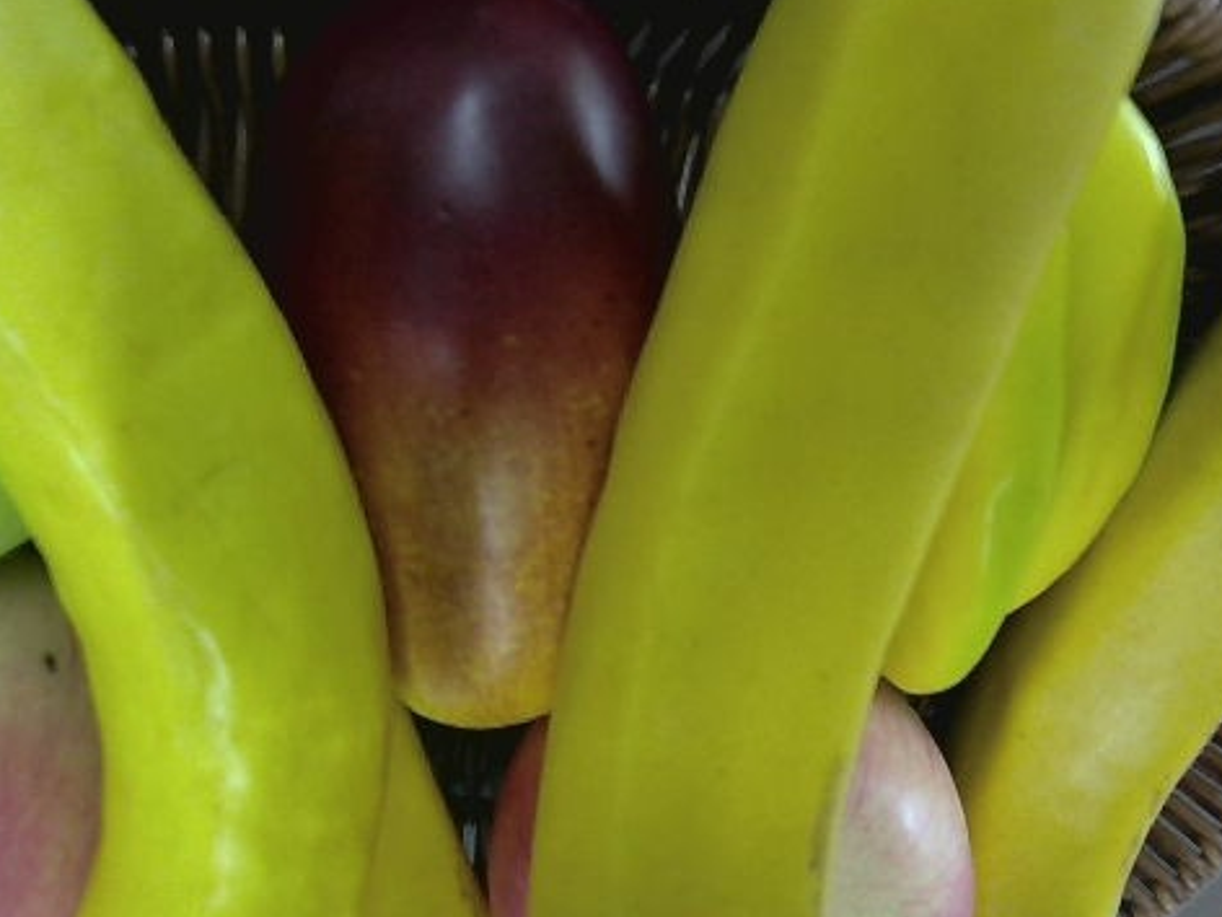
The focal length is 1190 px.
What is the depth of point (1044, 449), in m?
0.165
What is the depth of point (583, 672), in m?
0.149
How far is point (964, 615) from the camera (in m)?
0.170
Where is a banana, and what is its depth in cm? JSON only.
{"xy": [946, 55], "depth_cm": 11.5}
